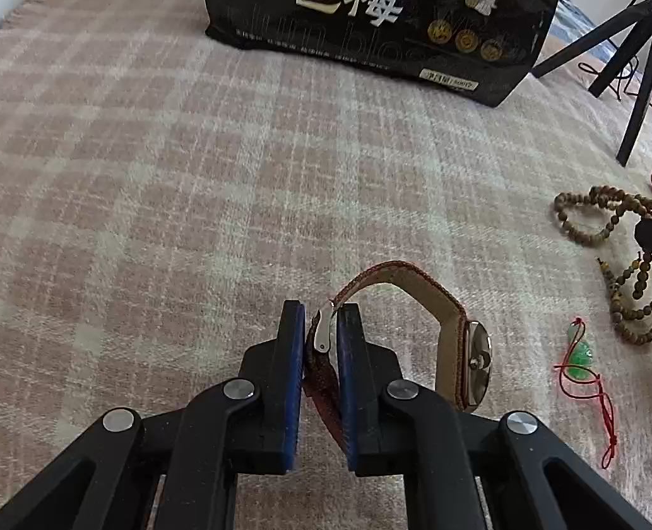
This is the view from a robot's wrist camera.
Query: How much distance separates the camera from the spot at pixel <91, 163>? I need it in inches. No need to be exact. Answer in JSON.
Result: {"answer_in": 6}
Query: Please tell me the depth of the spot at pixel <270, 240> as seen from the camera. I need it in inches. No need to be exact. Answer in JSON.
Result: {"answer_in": 7}
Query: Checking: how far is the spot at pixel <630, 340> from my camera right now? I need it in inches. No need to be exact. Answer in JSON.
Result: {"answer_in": 7}
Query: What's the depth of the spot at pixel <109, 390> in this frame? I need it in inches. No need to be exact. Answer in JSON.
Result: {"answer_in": 5}
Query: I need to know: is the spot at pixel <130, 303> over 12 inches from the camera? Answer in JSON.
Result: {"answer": false}
